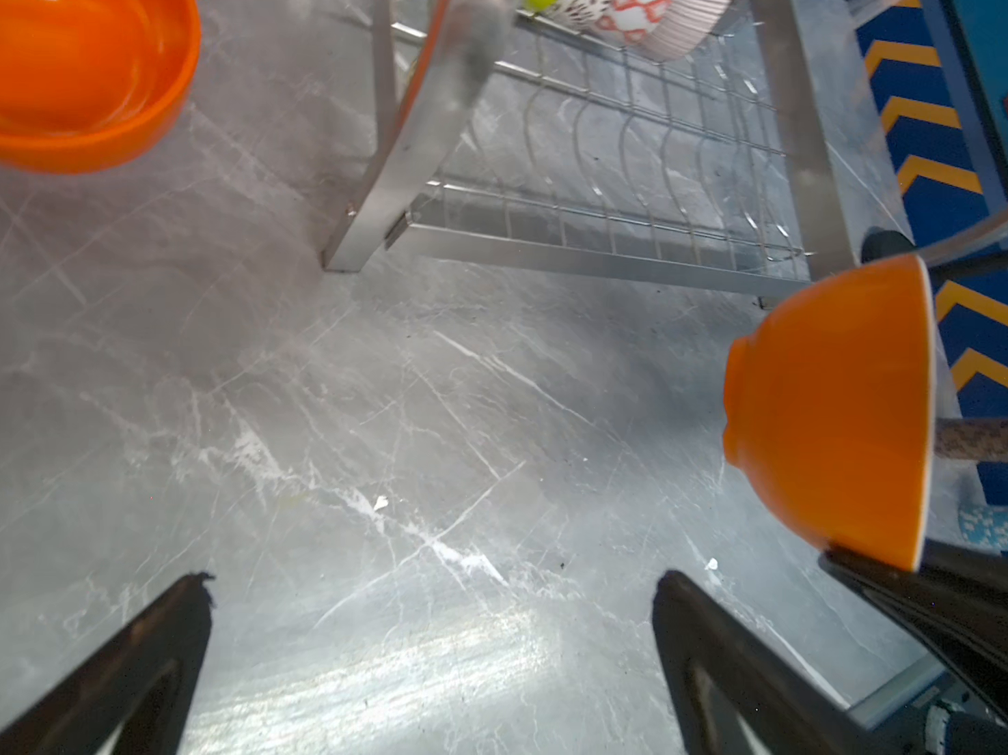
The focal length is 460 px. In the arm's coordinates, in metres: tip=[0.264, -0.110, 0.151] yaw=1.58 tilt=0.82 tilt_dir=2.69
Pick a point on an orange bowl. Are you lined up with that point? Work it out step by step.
Orange bowl: pixel (829, 383)
Spot straight below the gripper: (311, 521)
Gap right in the picture ~ 0.139 m
Gap up in the picture ~ 0.048 m
Picture right, in the arm's axes = (cos(yaw), sin(yaw)) = (cos(1.58), sin(1.58)) = (-0.009, 1.000)
Picture up, in the arm's axes = (-sin(yaw), cos(yaw)) = (-1.000, -0.009)
Move = gap right * picture right + gap up * picture up = 0.139 * (-0.009, 1.000) + 0.048 * (-1.000, -0.009) = (-0.049, 0.139) m
New position = tip + move = (0.264, -0.110) + (-0.049, 0.139) = (0.215, 0.029) m
Distance to move = sqrt((-0.049)**2 + 0.139**2) = 0.147 m
Lined up (within 0.02 m)? 0.147 >= 0.02, so no
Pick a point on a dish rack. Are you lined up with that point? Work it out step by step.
Dish rack: pixel (570, 155)
Spot straight below the gripper: (311, 521)
Gap right in the picture ~ 0.172 m
Gap up in the picture ~ 0.229 m
Picture right, in the arm's axes = (cos(yaw), sin(yaw)) = (cos(1.58), sin(1.58)) = (-0.009, 1.000)
Picture up, in the arm's axes = (-sin(yaw), cos(yaw)) = (-1.000, -0.009)
Move = gap right * picture right + gap up * picture up = 0.172 * (-0.009, 1.000) + 0.229 * (-1.000, -0.009) = (-0.231, 0.170) m
New position = tip + move = (0.264, -0.110) + (-0.231, 0.170) = (0.033, 0.060) m
Distance to move = sqrt((-0.231)**2 + 0.170**2) = 0.287 m
Lined up (within 0.02 m)? 0.287 >= 0.02, so no
